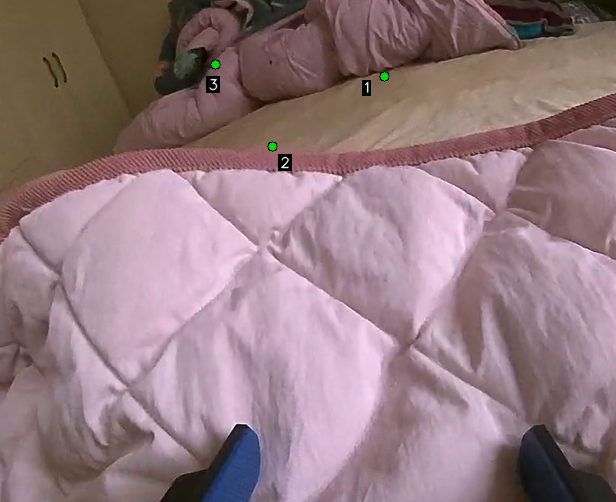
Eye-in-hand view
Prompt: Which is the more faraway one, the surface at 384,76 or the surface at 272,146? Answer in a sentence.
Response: Comparing how far the surface at 384,76 and the surface at 272,146 are from the camera, the farther is the surface at 384,76.

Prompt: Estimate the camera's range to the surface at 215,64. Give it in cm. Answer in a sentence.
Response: The camera's distance to the surface at 215,64 comes out to 137.3 centimetres.

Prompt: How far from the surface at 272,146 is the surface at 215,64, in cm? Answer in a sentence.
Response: From the surface at 215,64 to the surface at 272,146 it is 70.9 centimetres.

